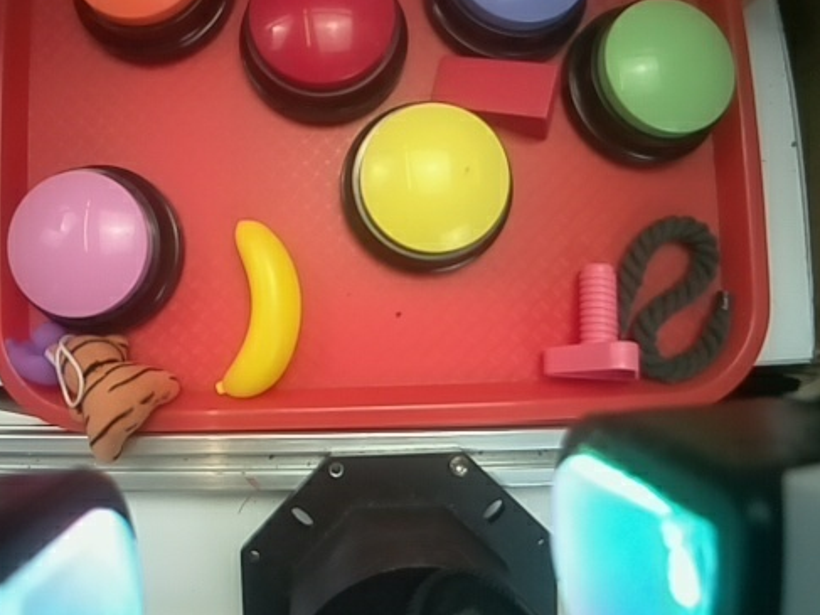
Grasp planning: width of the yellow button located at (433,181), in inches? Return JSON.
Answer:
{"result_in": 3.1}
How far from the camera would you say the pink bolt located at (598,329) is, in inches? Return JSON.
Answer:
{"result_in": 11.0}
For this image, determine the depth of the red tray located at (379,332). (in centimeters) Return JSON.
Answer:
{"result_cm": 29.0}
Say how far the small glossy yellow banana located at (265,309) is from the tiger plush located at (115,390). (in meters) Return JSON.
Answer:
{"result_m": 0.078}
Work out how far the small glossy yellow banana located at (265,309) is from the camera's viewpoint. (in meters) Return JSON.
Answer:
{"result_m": 0.268}
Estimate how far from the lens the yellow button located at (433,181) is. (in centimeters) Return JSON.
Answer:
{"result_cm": 25.7}
